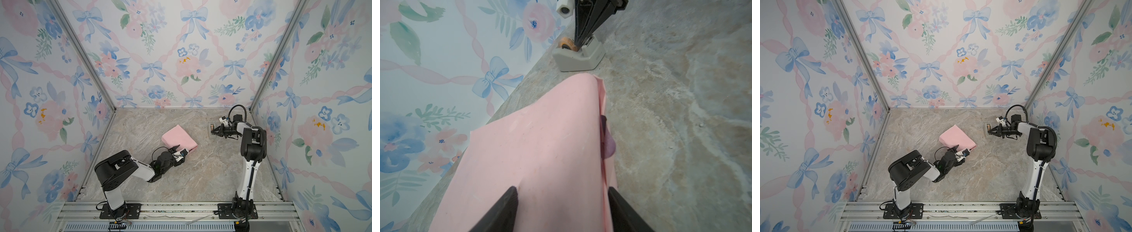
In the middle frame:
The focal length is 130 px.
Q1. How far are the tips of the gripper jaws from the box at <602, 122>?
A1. ~0.058 m

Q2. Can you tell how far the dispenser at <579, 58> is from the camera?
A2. ~0.271 m

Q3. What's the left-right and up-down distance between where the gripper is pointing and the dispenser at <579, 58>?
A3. right 0.037 m / up 0.072 m

